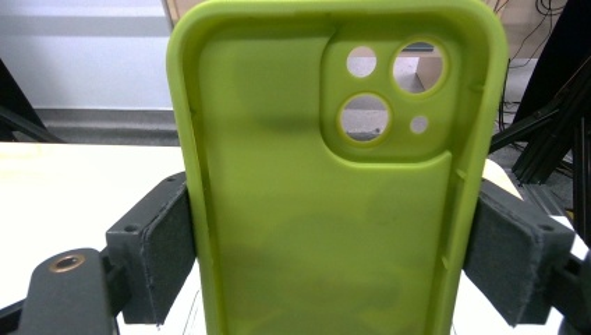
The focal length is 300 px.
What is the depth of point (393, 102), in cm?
7.4
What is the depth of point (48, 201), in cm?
26.6
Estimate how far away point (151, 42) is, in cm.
122.1
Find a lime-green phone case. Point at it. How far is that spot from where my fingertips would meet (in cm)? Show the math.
Where the fingertips would meet: at (318, 190), depth ≈ 11.2 cm
Lime-green phone case: at (328, 183), depth ≈ 8.1 cm
Forward = object depth − fingertip depth = 8.1 − 11.2 = -3.1 cm
Right of the fingertips ≈ 0.0 cm
Down from the fingertips ≈ -0.4 cm
Straight-line distance = √(forward² + right² + down²) = √((-3.1)² + 0.0² + (-0.4)²) = 3.1 cm
